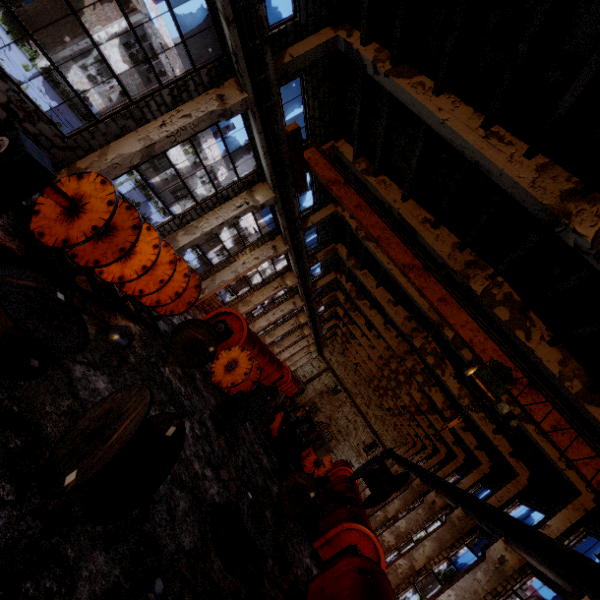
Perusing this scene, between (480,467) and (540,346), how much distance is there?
14722mm

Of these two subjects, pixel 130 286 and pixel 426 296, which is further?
pixel 426 296

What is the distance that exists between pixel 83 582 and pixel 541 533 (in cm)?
1435

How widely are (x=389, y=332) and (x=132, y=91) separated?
2842 centimetres

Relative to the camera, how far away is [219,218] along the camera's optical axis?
1363cm

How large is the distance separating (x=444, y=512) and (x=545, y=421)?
14.9 meters

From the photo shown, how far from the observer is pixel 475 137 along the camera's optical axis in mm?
8135

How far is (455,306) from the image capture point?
10.1m

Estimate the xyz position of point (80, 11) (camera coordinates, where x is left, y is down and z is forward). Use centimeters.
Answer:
(1626, -2133, 2369)

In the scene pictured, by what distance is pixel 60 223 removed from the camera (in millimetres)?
6726

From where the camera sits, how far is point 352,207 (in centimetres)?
1187

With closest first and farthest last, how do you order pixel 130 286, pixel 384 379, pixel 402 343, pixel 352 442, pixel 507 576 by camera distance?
pixel 130 286
pixel 507 576
pixel 402 343
pixel 384 379
pixel 352 442

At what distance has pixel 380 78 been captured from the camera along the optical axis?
9621mm

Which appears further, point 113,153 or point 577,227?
point 113,153

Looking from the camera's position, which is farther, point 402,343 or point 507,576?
point 402,343

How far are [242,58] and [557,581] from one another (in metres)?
18.0

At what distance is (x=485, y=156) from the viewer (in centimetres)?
792

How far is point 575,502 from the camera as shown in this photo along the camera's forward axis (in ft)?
40.3

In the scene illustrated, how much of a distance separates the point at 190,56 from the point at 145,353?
8.37 m

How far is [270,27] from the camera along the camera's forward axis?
9.54 m

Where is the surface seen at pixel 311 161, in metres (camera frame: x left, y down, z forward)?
(-0.46, -5.59, 12.86)

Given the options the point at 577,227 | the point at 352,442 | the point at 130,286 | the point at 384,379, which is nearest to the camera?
the point at 577,227

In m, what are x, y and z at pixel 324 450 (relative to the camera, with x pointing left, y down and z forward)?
(-1.13, 7.09, 14.63)
